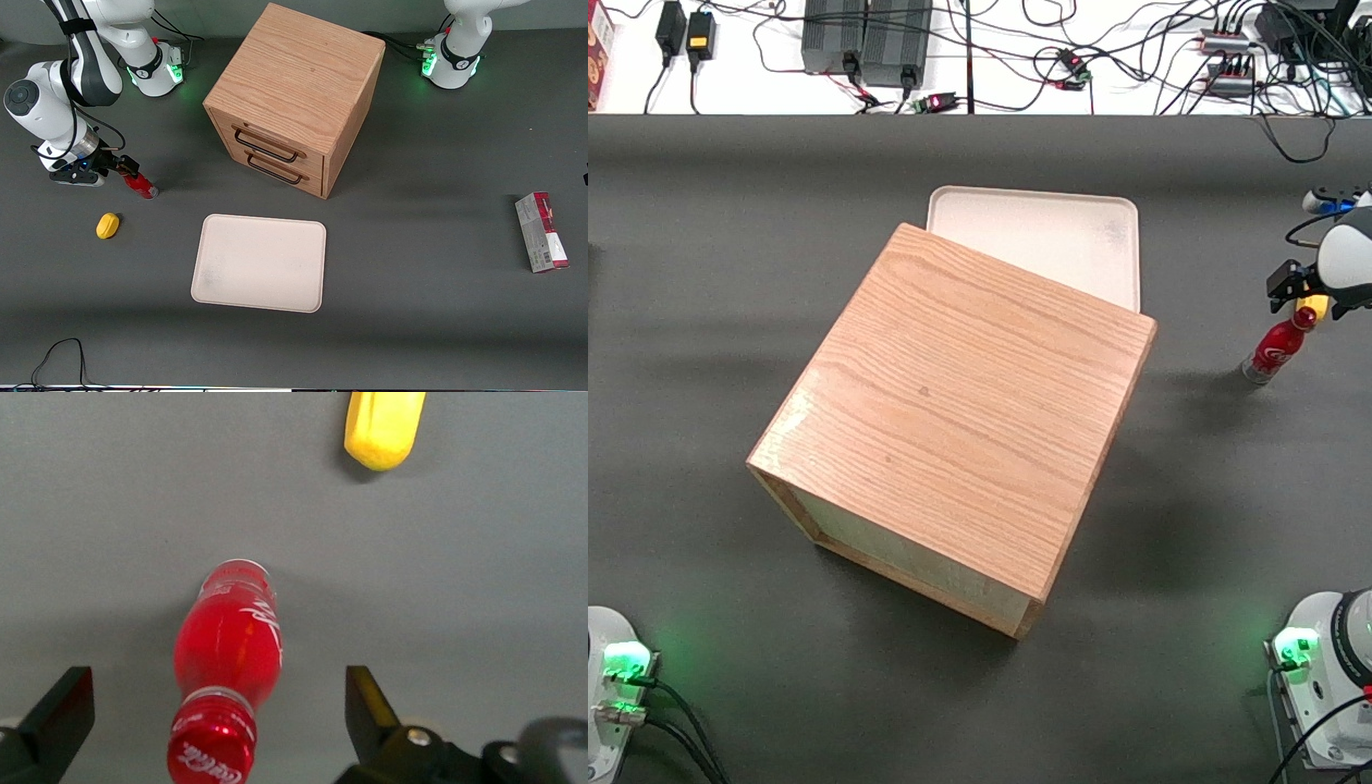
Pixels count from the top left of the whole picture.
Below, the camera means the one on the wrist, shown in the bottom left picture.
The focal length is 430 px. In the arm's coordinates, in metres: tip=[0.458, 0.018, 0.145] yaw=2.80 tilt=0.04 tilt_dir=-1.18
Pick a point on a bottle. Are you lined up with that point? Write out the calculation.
Bottle: pixel (226, 676)
Spot straight below the gripper: (214, 674)
Gap right in the image ≈ 0.004 m
Gap up in the image ≈ -0.003 m
Image right, in the arm's axes = (cos(yaw), sin(yaw)) = (cos(2.80), sin(2.80)) = (-0.942, 0.335)
Image up, in the arm's axes = (-sin(yaw), cos(yaw)) = (-0.335, -0.942)
Move = gap right · image right + gap up · image up = 0.004 · (-0.942, 0.335) + (-0.003) · (-0.335, -0.942) = (-0.003, 0.004) m
Goal = tip + move = (0.458, 0.018) + (-0.003, 0.004) = (0.455, 0.022) m
Distance to move = √((-0.003)² + 0.004²) = 0.005 m
Lined up (within 0.02 m)? 0.005 < 0.02, so yes
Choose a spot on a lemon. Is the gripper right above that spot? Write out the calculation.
Lemon: pixel (387, 401)
Spot straight below the gripper: (214, 674)
Gap right in the image ≈ 0.093 m
Gap up in the image ≈ 0.114 m
Image right, in the arm's axes = (cos(yaw), sin(yaw)) = (cos(2.80), sin(2.80)) = (-0.942, 0.335)
Image up, in the arm's axes = (-sin(yaw), cos(yaw)) = (-0.335, -0.942)
Move = gap right · image right + gap up · image up = 0.093 · (-0.942, 0.335) + 0.114 · (-0.335, -0.942) = (-0.126, -0.076) m
Goal = tip + move = (0.458, 0.018) + (-0.126, -0.076) = (0.332, -0.058) m
Distance to move = √((-0.126)² + (-0.076)²) = 0.147 m
Lined up (within 0.02 m)? 0.147 ≥ 0.02, so no
